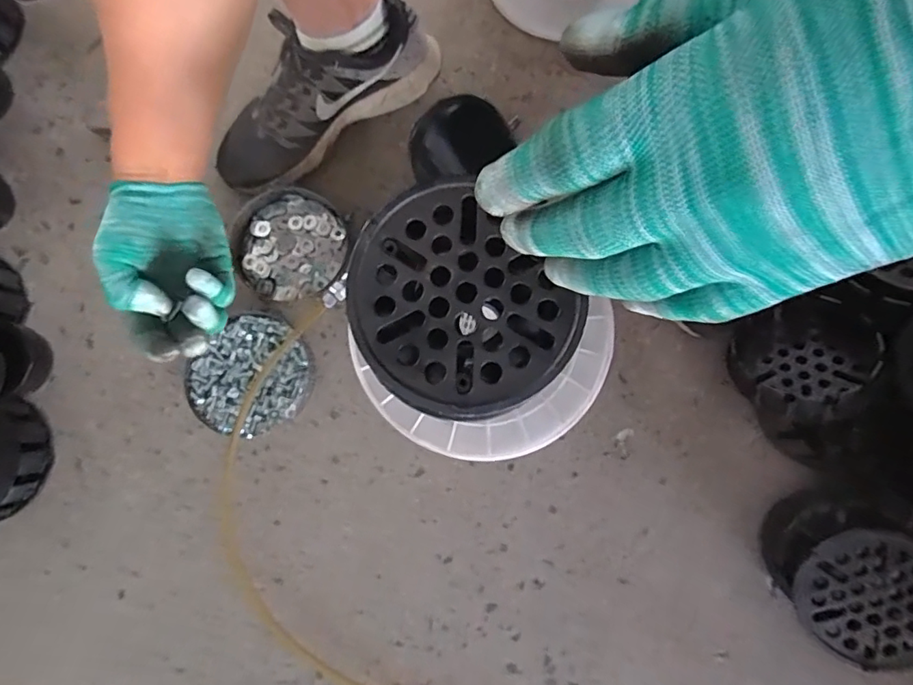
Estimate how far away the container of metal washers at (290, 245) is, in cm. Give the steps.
Edge pixels: (231, 245), (350, 245)
True size ≈ 14.2 cm
Size in pixels = 350 - 231 = 119 px
Focal length ≈ 530 px
Distance from the camera = focal length × true size / size in pixels = 530 × 14.2 / 119 = 63.2 cm
